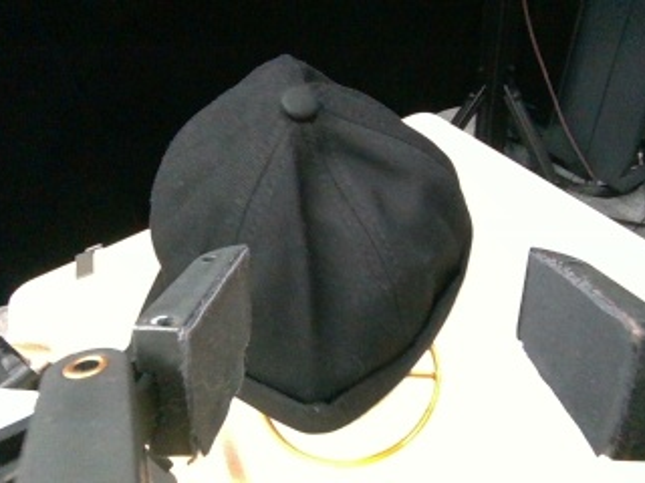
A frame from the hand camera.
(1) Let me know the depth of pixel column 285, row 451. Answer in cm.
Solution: 33.8
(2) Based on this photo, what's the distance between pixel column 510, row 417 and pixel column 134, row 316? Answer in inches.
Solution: 14.7
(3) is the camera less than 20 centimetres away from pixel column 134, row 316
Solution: No.
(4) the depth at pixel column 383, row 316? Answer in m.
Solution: 0.184
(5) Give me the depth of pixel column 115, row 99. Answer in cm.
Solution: 101.5
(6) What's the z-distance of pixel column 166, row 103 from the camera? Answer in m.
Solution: 1.072
